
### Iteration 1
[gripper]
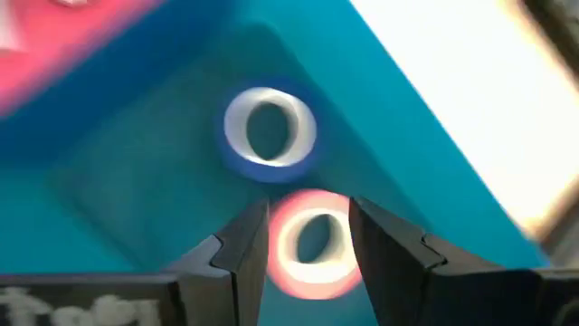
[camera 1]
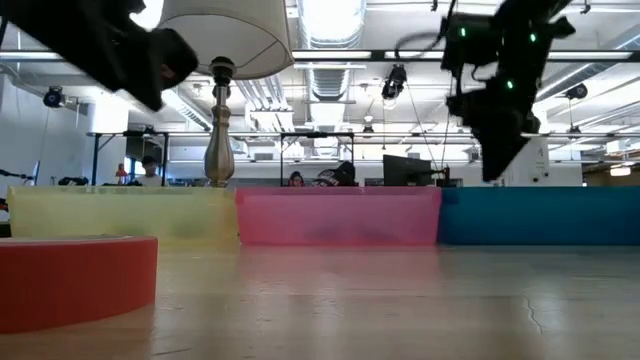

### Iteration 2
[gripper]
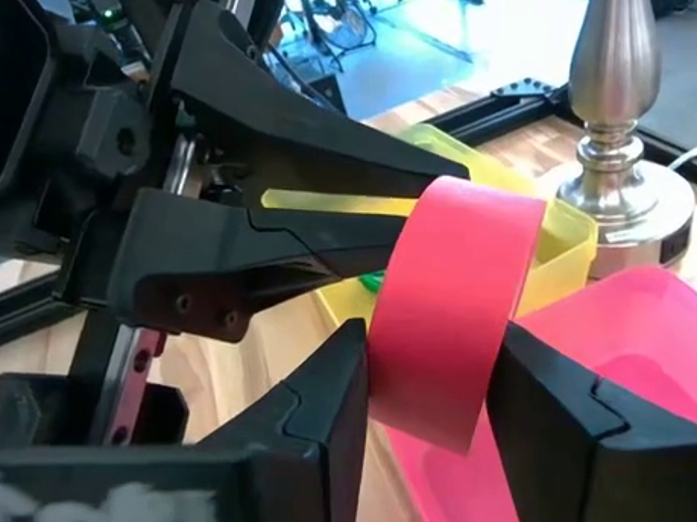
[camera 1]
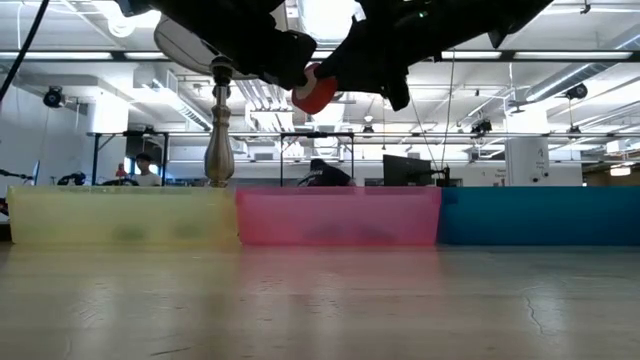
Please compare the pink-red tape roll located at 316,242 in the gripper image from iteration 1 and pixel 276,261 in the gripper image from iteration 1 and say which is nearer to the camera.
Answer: Pixel 276,261 in the gripper image from iteration 1
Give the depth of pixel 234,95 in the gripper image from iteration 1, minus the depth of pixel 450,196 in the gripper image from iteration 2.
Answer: 6.4 cm
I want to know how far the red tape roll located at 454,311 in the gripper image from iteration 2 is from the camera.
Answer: 8.4 cm
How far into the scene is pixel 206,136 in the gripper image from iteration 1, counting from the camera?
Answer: 18.1 cm
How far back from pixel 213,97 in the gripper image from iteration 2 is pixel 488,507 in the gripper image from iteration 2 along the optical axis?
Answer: 14.2 cm
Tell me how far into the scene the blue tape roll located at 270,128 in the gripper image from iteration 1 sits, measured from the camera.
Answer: 18.4 cm
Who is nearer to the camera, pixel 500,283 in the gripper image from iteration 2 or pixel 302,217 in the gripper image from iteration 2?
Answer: Pixel 500,283 in the gripper image from iteration 2
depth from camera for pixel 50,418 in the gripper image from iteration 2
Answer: 12.2 cm
